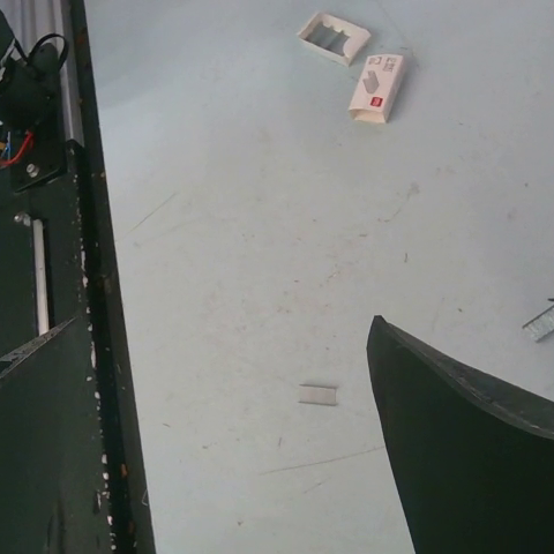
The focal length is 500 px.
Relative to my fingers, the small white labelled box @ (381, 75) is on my right.
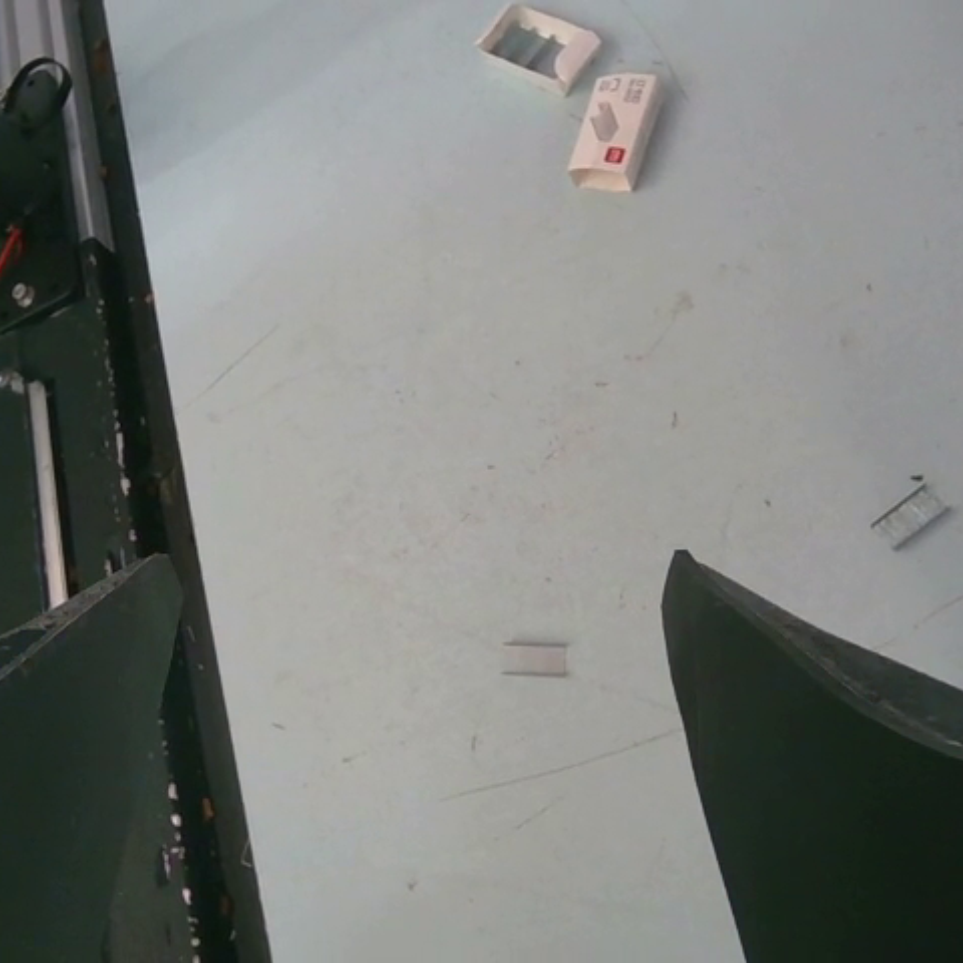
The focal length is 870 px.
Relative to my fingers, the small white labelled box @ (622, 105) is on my right.
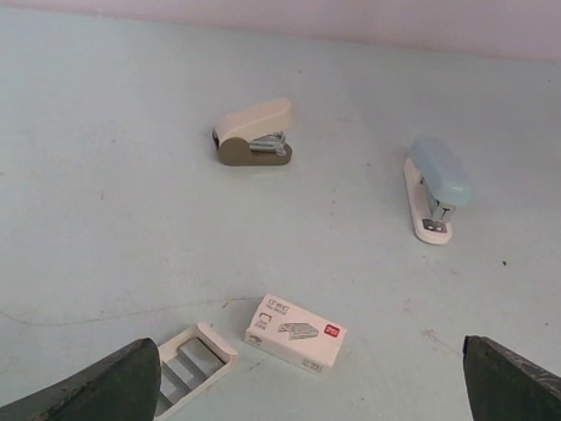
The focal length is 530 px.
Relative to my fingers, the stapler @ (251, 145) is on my left.
